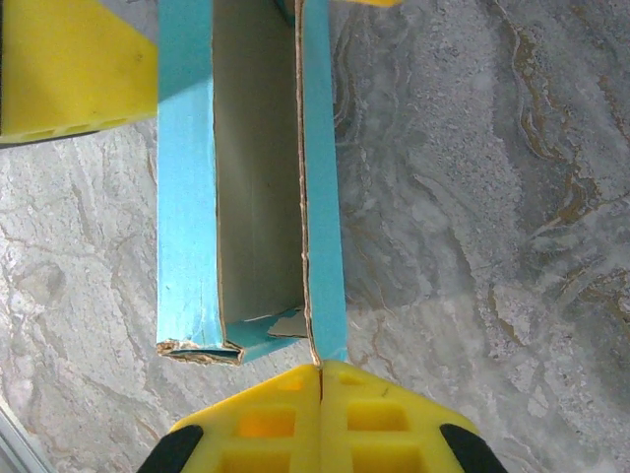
How far off is the spot at (473,236) from the spot at (195,25)?
[A] 41 millimeters
[B] 188 millimeters
[C] 19 millimeters
[D] 88 millimeters
Answer:
[B] 188 millimeters
Compare the depth of the spot at (195,25) and the spot at (372,91); which is closer to the camera?
[A] the spot at (195,25)
[B] the spot at (372,91)
Answer:
[A] the spot at (195,25)
what's the real distance the spot at (152,255) to the spot at (15,245)
[A] 206 millimeters
[B] 104 millimeters
Answer:
[B] 104 millimeters
What's the range from the camera to the spot at (478,120)?
[A] 241 millimeters
[B] 165 millimeters
[C] 113 millimeters
Answer:
[A] 241 millimeters
From this vantage point, how far off is the spot at (15,245)?
[A] 135 millimeters
[B] 269 millimeters
Answer:
[B] 269 millimeters
Between the spot at (473,236) and the spot at (174,49), which is nearer the lens?
[A] the spot at (473,236)
[B] the spot at (174,49)
Answer:
[B] the spot at (174,49)
how far is it the spot at (174,49) to the spot at (478,120)
[A] 305 millimeters
[B] 117 millimeters
[C] 189 millimeters
[D] 491 millimeters
Answer:
[C] 189 millimeters
Estimate the camera's range to the spot at (152,255).
[A] 256 millimeters
[B] 403 millimeters
Answer:
[A] 256 millimeters
